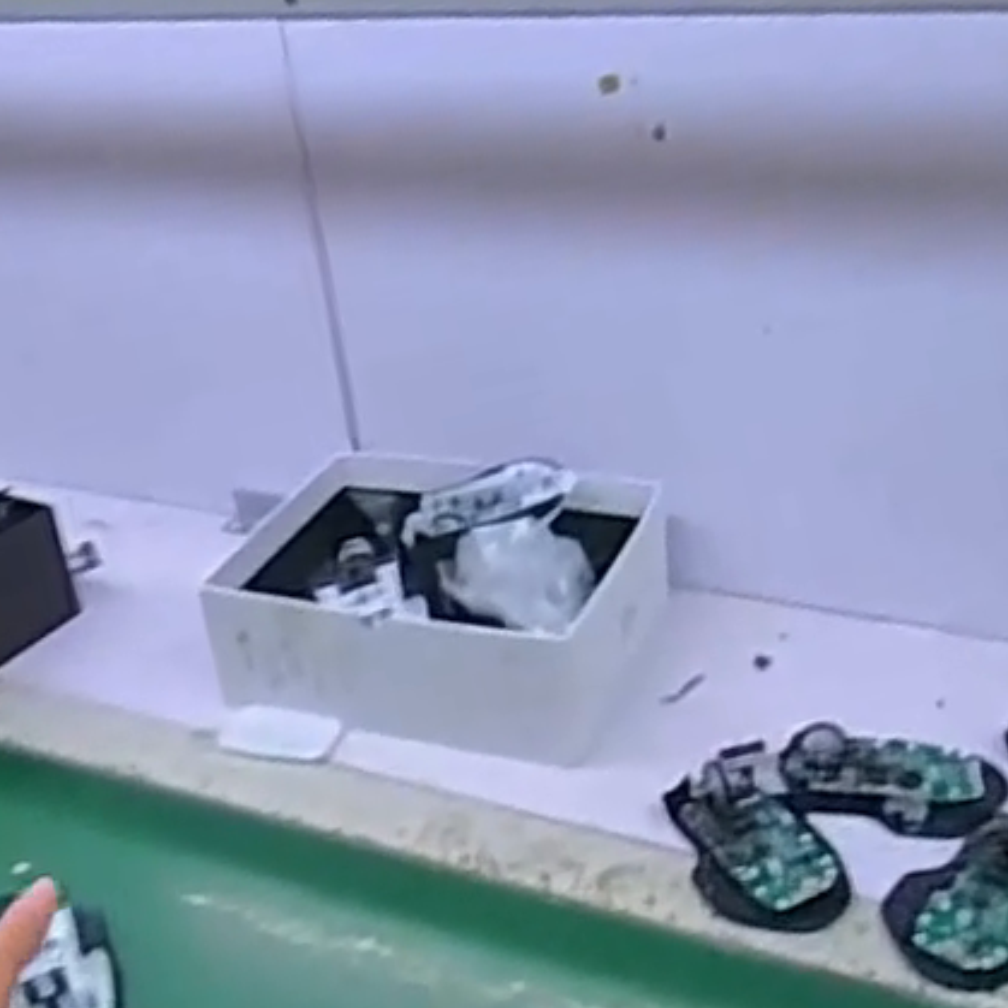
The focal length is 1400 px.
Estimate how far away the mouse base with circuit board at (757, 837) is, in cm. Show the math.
Edges: (709, 758), (819, 930)
Actual size ≈ 10.5 cm
Size in the image = √((819 - 709)² + (930 - 758)²) = 204 px
Distance from the camera = focal length × actual size / size in the image = 1400 × 10.5 / 204 = 72.1 cm
